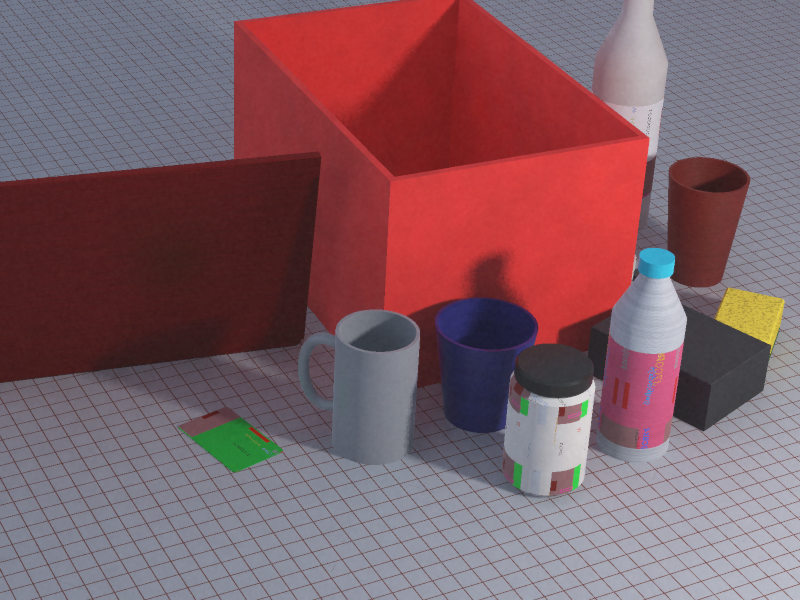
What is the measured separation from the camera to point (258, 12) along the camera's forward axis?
2468mm

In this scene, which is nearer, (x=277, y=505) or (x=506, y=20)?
(x=277, y=505)

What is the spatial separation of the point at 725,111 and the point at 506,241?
0.703 metres

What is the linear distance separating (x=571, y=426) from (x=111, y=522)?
0.386 m

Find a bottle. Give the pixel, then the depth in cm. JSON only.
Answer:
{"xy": [642, 363], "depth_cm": 155.5}

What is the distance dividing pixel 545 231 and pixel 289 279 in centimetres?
23.9

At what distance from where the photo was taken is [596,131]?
68.49 inches

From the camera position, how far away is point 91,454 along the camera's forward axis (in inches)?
62.18

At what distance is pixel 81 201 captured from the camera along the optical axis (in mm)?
1556

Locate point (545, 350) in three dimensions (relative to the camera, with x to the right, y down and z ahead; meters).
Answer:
(0.122, 0.042, 1.541)

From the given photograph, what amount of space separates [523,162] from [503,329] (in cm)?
15.4

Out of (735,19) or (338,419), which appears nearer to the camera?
(338,419)

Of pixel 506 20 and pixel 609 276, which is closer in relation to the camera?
pixel 609 276

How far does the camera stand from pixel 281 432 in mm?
1621

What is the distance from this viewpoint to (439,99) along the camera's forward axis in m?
2.006

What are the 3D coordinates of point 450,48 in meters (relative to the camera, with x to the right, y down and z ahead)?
(0.055, -0.272, 1.980)

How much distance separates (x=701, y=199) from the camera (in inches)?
71.56

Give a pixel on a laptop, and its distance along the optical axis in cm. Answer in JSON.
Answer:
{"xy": [155, 264], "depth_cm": 162.7}

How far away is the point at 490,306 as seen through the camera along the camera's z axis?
1.654 metres
